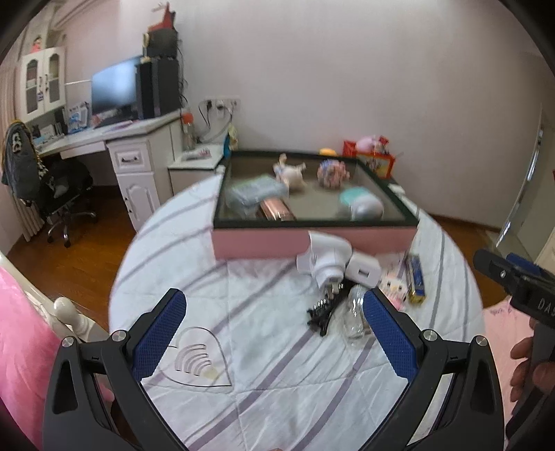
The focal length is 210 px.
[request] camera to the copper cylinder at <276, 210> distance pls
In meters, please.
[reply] 0.269 m
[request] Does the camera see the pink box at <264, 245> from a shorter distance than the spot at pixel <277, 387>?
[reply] No
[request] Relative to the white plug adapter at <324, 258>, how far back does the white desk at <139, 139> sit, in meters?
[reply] 0.644 m
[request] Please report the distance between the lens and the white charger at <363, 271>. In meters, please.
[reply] 0.216 m
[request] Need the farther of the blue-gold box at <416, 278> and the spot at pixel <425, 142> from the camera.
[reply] The spot at pixel <425, 142>
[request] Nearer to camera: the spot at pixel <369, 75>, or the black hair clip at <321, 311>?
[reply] The black hair clip at <321, 311>
